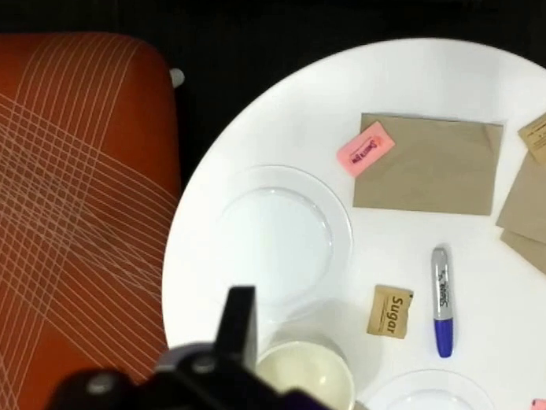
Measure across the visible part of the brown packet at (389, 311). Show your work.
Actual size ~ 6.3 cm
Edges: (385, 336), (394, 287)
Size in the image = sqrt((394 - 385)**2 + (336 - 287)**2) = 50 px
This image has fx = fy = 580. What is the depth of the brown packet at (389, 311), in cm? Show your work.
Distance = focal length * actual size / size in the image = 580 * 6.3 / 50 = 73.1 cm
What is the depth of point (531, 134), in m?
0.651
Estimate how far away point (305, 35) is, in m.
1.271
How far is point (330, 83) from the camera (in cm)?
62.6
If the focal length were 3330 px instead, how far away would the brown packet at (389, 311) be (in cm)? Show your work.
Distance = focal length * actual size / size in the image = 3330 * 6.3 / 50 = 419.6 cm
